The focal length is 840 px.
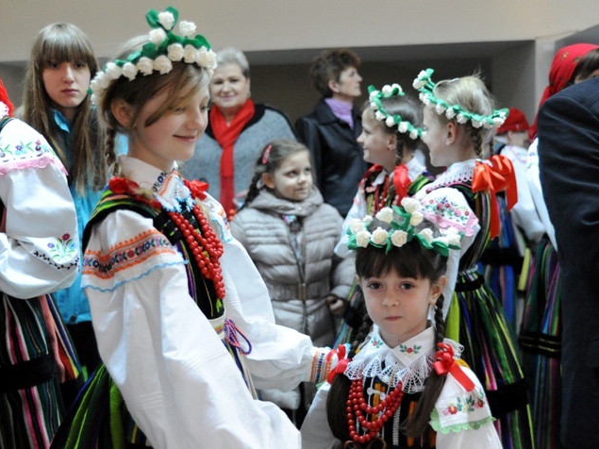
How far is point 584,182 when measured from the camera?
185 centimetres

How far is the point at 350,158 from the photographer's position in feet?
14.0

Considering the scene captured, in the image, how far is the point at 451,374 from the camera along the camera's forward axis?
1913 millimetres

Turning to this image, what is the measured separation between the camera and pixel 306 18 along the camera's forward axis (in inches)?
186

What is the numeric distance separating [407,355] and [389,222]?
0.32 metres

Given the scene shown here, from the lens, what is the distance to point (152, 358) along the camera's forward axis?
165 cm

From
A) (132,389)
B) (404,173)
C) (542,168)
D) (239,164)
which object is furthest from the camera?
(239,164)

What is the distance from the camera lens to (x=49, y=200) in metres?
2.17

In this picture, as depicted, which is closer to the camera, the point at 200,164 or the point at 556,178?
the point at 556,178

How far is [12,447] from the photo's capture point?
7.16 ft

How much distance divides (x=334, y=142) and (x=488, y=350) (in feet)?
5.80

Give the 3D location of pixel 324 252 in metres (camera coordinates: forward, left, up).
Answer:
(3.52, -0.11, -0.12)

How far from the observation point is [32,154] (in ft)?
7.19

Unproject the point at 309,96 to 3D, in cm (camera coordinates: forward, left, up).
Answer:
(596, -7, 91)

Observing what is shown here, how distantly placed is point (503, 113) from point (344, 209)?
136cm

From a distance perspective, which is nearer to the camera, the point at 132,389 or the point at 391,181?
the point at 132,389

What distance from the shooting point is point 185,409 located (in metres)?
1.57

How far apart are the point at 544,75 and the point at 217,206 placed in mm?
3142

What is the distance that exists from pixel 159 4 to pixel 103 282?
11.0ft

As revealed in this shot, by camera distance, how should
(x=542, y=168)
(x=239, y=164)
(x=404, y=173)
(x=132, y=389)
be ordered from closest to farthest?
(x=132, y=389)
(x=542, y=168)
(x=404, y=173)
(x=239, y=164)

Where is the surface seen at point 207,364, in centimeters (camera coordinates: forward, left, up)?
(161, 18, -27)

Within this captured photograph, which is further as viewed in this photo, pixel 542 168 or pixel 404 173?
pixel 404 173

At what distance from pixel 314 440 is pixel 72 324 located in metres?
1.01
